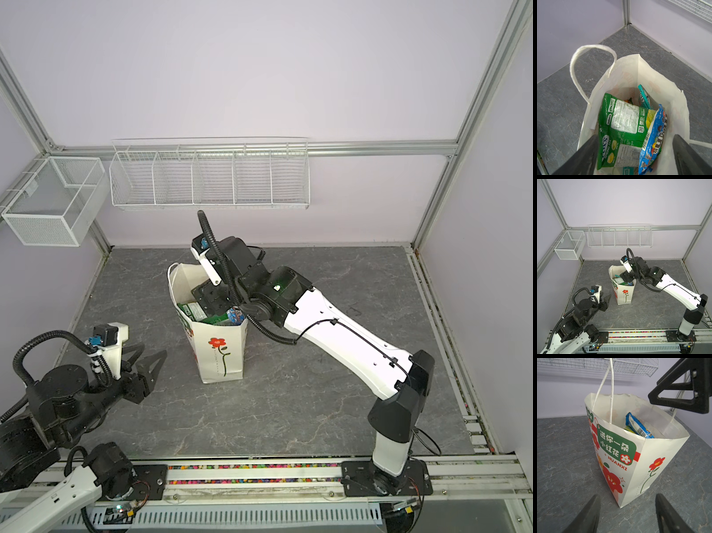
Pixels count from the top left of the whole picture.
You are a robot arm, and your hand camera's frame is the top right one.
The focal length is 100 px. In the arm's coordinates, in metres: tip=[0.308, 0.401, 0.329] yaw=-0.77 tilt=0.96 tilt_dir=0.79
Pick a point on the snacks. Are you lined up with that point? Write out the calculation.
Snacks: at (624, 121)
Going straight down, the gripper lands at: (634, 140)
Gap right in the image ~ -0.021 m
Gap up in the image ~ 0.034 m
Image right, in the arm's axes = (cos(yaw), sin(yaw)) = (cos(-0.77), sin(-0.77)) = (0.718, -0.696)
Image up, in the arm's axes = (-sin(yaw), cos(yaw)) = (0.696, 0.718)
Move = gap right * image right + gap up * image up = -0.021 * (0.718, -0.696) + 0.034 * (0.696, 0.718) = (0.009, 0.039) m
New position = tip + move = (0.308, 0.401) + (0.009, 0.039) = (0.317, 0.440) m
Distance to move = sqrt(0.009**2 + 0.039**2) = 0.040 m
Lined up (within 0.02 m)? 0.040 >= 0.02, so no
